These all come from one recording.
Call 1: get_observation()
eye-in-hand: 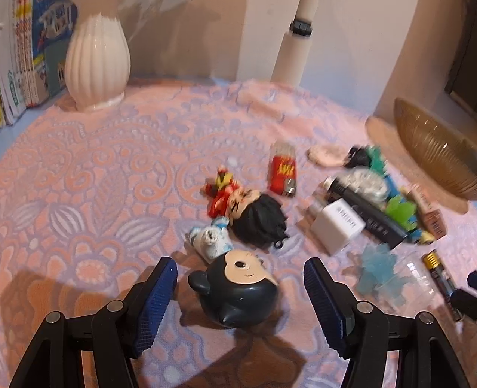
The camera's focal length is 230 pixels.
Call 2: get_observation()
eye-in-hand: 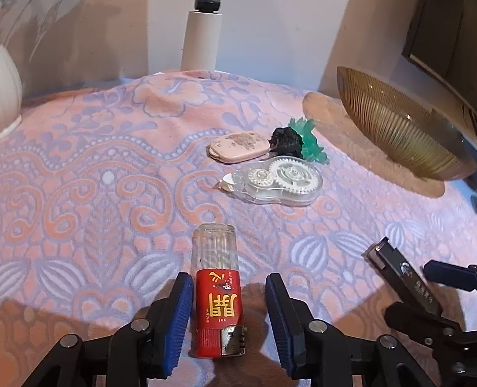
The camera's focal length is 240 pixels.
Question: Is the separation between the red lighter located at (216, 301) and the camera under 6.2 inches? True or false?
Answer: true

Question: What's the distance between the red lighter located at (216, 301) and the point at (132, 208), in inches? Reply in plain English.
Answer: About 3 inches, straight-line.

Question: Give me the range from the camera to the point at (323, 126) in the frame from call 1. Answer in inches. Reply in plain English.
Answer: Estimated at 11 inches.

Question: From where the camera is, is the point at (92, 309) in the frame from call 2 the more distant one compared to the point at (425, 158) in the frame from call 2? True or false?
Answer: false

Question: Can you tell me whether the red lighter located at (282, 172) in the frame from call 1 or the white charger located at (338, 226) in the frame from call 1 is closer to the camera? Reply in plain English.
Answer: The white charger is nearer.

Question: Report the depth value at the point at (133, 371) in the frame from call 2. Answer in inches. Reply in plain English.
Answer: It's roughly 2 inches from the lens.

